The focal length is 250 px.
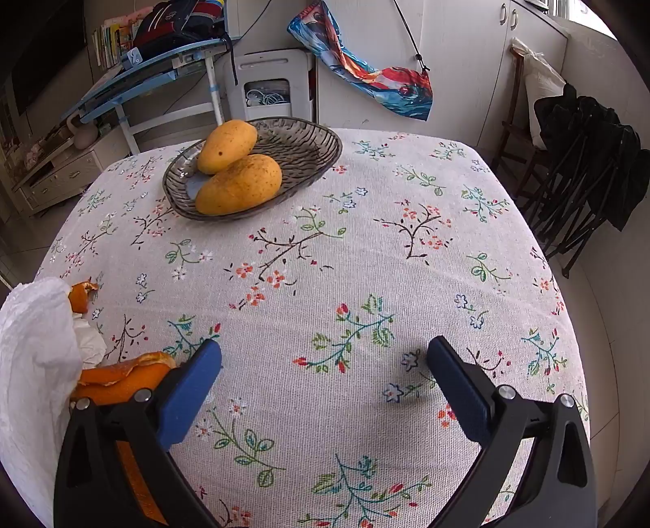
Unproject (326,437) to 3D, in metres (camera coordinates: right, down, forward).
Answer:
(0.000, 0.069, 0.088)

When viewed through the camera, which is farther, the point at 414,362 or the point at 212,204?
the point at 212,204

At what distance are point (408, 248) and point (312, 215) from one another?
0.064m

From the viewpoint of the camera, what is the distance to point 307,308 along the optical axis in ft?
0.406

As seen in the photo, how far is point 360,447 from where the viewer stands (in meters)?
0.085

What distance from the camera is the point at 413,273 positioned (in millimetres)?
133

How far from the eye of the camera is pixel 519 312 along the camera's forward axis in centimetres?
11.5

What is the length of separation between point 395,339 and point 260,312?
0.222 ft

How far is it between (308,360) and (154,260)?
0.124 meters

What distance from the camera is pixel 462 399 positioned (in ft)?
0.237

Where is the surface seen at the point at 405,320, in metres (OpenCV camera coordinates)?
(0.040, 0.024, 0.118)

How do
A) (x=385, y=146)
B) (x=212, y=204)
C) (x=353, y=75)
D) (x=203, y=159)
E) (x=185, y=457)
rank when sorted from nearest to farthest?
(x=185, y=457), (x=212, y=204), (x=203, y=159), (x=385, y=146), (x=353, y=75)

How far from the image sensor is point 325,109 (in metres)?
0.884

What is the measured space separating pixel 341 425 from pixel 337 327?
1.83 inches

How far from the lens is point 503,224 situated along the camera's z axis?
0.511 feet

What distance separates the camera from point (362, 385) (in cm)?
10.1

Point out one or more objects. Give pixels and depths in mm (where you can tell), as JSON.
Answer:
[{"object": "glass fruit dish", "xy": [301, 150]}, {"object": "orange peel", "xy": [126, 376], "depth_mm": 79}, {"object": "floral tablecloth", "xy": [366, 252], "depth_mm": 143}]

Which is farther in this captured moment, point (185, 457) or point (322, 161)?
point (322, 161)
